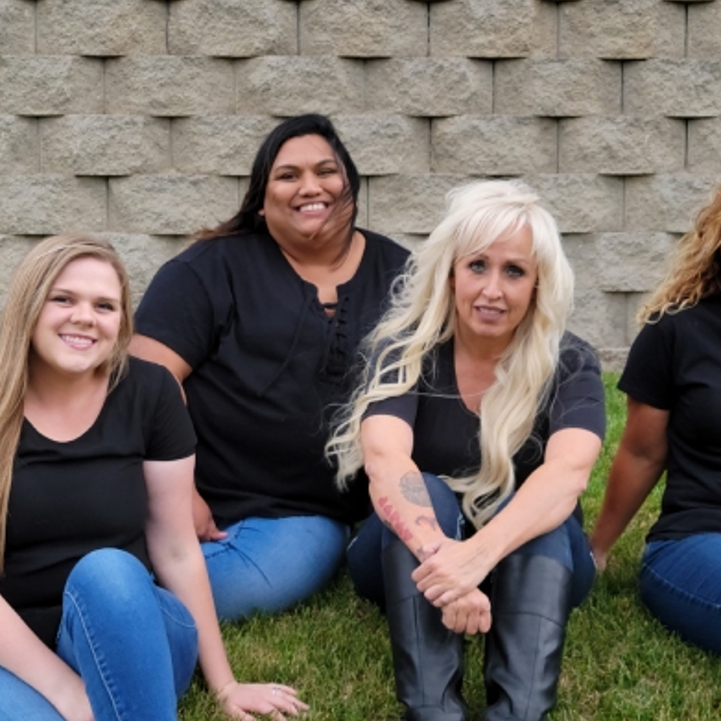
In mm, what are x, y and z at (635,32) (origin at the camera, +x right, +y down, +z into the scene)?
(1254, -1500, 6180)

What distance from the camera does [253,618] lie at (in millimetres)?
3682

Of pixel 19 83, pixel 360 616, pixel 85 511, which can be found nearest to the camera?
pixel 85 511

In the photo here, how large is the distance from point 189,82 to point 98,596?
3.99m

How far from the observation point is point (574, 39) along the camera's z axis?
6.18 metres

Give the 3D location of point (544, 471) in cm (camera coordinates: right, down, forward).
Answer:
(43, 26, 307)

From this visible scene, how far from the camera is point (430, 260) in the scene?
10.8 ft

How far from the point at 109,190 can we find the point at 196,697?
3.51 m

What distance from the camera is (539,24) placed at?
6.16 meters

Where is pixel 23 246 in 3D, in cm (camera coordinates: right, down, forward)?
(-158, -54, 615)

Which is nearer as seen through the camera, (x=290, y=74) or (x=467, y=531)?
(x=467, y=531)

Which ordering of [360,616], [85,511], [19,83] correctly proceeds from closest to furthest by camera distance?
[85,511]
[360,616]
[19,83]

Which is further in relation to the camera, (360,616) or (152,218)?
(152,218)

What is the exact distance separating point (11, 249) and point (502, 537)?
3875 millimetres

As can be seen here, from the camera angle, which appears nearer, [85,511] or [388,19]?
[85,511]

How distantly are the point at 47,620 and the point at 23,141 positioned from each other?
12.3 ft

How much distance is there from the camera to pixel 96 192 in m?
6.15

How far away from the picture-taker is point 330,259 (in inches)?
154

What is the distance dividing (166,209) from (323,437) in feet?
8.72

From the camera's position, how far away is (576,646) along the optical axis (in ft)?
11.6

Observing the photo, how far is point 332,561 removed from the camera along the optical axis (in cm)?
385

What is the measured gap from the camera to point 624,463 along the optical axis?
3716mm

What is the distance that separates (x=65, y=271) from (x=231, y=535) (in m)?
1.18
